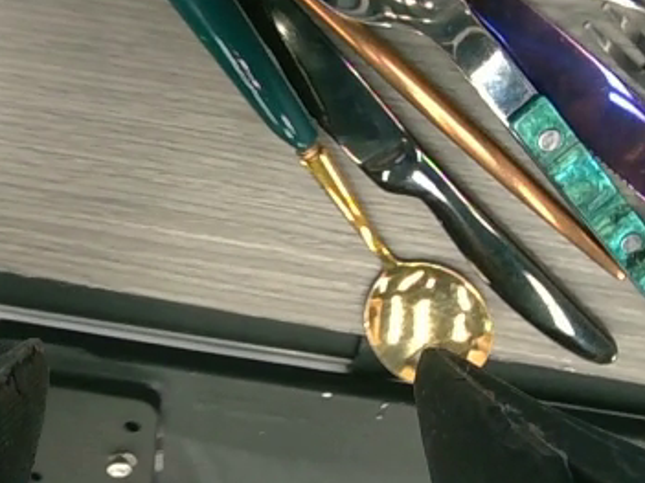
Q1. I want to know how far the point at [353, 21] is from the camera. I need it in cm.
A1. 19.1 cm

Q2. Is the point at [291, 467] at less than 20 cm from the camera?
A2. No

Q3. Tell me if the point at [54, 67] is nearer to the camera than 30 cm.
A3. Yes

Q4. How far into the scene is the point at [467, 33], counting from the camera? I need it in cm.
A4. 19.2 cm

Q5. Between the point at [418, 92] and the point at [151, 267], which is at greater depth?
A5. The point at [151, 267]

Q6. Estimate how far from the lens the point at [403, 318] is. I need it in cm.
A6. 24.6 cm

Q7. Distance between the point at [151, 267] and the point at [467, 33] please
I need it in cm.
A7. 12.5 cm

